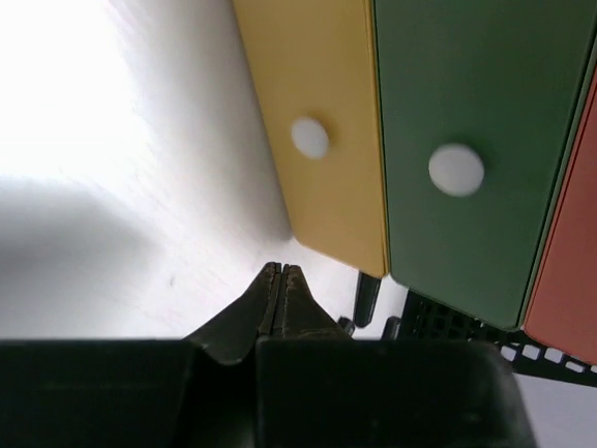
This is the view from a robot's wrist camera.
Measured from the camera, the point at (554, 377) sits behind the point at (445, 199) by 24.7 cm.
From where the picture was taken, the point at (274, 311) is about 9.7 cm away.
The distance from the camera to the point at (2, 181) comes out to 14.0 cm.
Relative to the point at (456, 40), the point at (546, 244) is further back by 2.8 cm.
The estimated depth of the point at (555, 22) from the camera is 11.6 cm.
